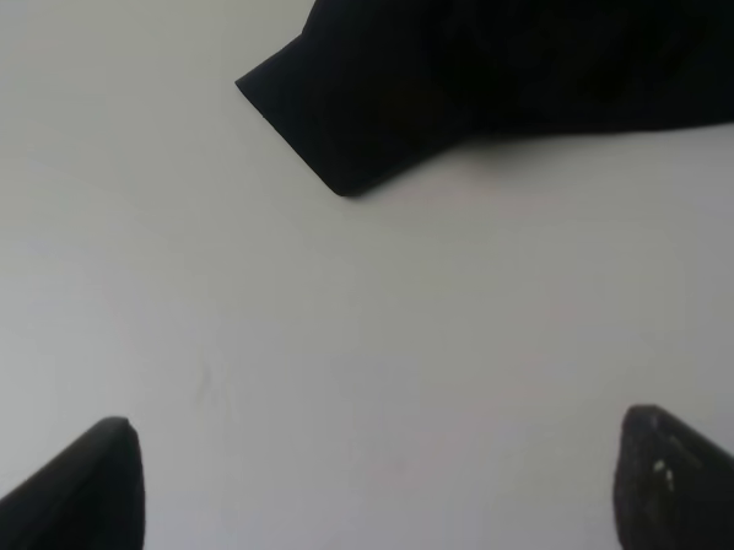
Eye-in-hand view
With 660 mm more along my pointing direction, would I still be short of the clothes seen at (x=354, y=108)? no
